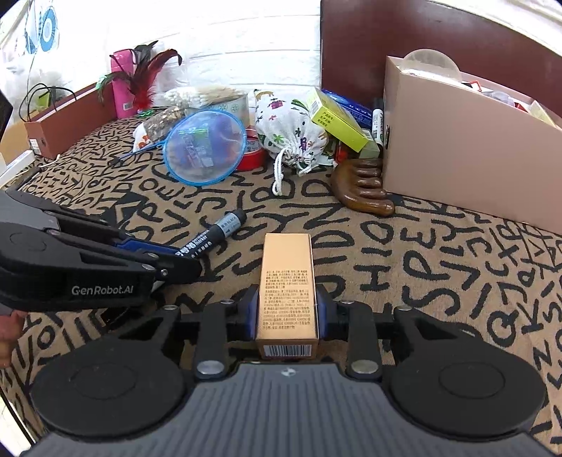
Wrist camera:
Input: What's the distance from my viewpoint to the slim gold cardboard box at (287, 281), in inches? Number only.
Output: 5.3
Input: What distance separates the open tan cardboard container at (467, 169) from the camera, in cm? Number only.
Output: 20.0
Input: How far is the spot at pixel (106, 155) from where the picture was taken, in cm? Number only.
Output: 36.8
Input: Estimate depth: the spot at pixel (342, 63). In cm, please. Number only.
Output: 40.6
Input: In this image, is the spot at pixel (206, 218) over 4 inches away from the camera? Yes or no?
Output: Yes.
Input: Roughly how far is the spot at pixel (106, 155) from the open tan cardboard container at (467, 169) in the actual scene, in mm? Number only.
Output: 519
